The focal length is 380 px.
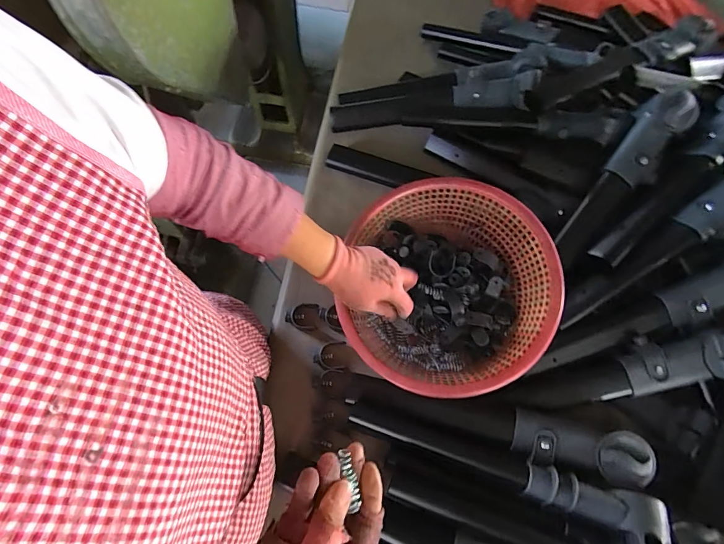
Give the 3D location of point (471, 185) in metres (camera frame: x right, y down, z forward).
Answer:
(0.159, -0.125, 0.545)

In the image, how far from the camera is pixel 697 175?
580 mm

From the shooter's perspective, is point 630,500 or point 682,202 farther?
point 682,202

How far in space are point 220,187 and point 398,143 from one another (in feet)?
1.462

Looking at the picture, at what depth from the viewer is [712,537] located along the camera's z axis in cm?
46.8

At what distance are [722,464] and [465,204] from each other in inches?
19.12

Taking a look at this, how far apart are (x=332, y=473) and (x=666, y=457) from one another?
19.93 inches

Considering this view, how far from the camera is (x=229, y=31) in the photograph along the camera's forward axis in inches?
33.15

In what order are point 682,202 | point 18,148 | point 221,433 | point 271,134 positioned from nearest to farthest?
1. point 18,148
2. point 221,433
3. point 682,202
4. point 271,134

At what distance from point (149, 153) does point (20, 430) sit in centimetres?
21.3

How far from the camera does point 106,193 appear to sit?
0.197 meters

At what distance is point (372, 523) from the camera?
291 millimetres

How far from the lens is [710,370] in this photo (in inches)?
19.73

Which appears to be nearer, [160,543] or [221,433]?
[160,543]

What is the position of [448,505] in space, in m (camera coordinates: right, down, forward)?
(0.103, 0.276, 0.444)

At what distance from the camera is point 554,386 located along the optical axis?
0.535m

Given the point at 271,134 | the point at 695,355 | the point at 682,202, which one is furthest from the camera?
the point at 271,134

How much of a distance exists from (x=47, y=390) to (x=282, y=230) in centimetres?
26.6

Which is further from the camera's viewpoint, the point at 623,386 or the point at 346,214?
the point at 346,214

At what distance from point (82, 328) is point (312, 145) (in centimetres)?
140.6

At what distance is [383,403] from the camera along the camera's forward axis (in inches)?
20.91

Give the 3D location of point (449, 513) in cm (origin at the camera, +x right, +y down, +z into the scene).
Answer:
(10.3, 28.2, 44.0)

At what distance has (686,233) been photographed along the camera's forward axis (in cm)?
54.5
